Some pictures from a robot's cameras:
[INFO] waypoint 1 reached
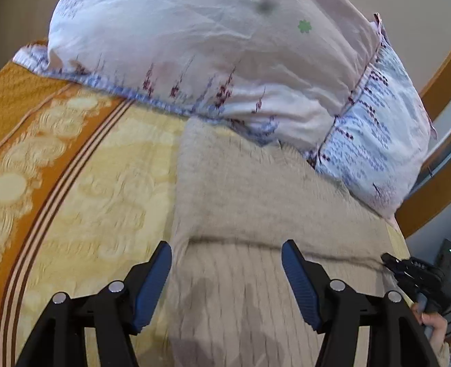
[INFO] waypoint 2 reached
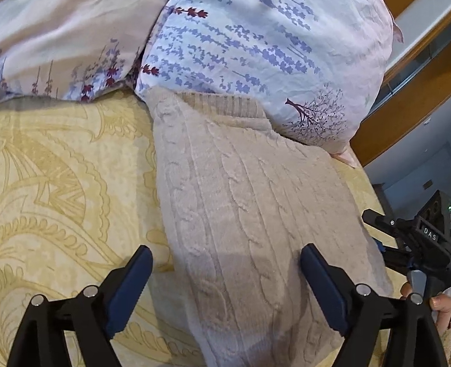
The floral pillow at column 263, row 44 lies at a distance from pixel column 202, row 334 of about 229 mm.
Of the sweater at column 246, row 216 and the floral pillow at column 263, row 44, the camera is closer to the sweater.
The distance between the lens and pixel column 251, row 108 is 202 mm.
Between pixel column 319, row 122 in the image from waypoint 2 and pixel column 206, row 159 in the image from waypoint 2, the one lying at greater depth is pixel column 319, row 122 in the image from waypoint 2.
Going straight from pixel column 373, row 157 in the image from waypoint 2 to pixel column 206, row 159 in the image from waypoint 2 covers 1680 mm.
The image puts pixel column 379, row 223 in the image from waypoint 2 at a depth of 196 mm.
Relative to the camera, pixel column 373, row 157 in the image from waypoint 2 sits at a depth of 1336 mm.
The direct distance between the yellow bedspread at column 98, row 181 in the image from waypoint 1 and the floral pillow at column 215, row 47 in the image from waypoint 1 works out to 199 mm.
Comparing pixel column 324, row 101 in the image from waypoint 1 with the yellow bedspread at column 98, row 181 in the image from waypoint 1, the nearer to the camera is the yellow bedspread at column 98, row 181 in the image from waypoint 1.
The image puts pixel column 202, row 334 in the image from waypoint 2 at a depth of 80 mm.
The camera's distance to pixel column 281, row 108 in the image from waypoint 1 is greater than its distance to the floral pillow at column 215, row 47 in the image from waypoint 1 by 82 mm.
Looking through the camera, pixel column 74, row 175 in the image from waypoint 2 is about 120 mm away.
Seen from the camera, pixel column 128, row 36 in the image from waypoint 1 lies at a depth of 189 mm.
